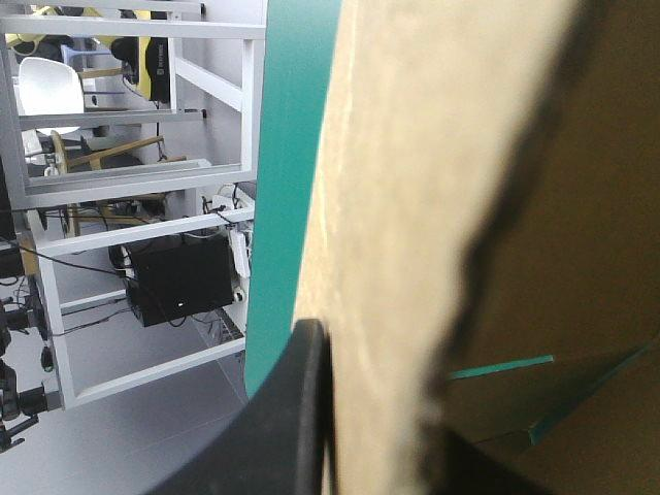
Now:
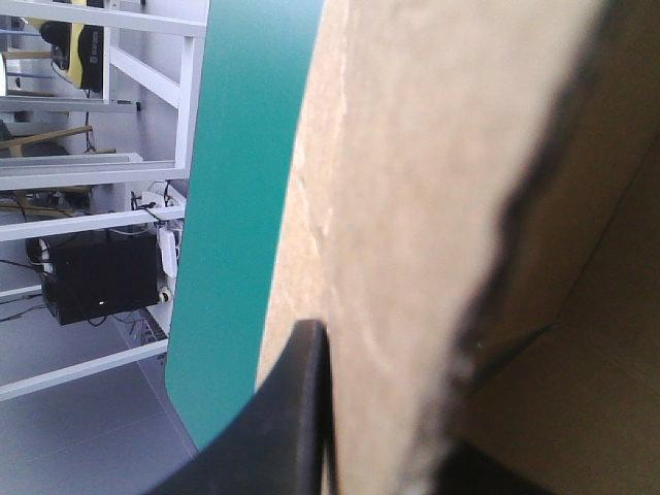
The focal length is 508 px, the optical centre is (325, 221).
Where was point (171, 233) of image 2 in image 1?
[242, 234]
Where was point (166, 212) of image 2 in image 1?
[236, 215]
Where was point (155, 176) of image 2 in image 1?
[223, 180]
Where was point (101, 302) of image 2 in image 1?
[180, 304]
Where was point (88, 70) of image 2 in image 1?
[156, 82]
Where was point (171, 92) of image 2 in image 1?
[234, 96]
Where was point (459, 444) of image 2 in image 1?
on the gripper
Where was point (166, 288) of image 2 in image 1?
[240, 288]
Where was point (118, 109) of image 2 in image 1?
[185, 118]
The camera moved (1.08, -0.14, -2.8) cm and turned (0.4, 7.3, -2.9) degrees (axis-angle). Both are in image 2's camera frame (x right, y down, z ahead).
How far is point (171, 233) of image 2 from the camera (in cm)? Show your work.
In image 1: (242, 234)
Lens distortion: small
Corrected for the turn = (242, 234) rotated by (-0.4, -7.3, 2.9) degrees = (173, 232)
Disparity in x = 173 − 171 = 2 px, too small to triangulate
Estimated depth ≈ 230.5 cm
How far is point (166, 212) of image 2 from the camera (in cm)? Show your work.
In image 1: (236, 215)
Lens distortion: small
Corrected for the turn = (236, 215) rotated by (-0.4, -7.3, 2.9) degrees = (168, 212)
Disparity in x = 168 − 166 = 2 px, too small to triangulate
Estimated depth ≈ 228.5 cm
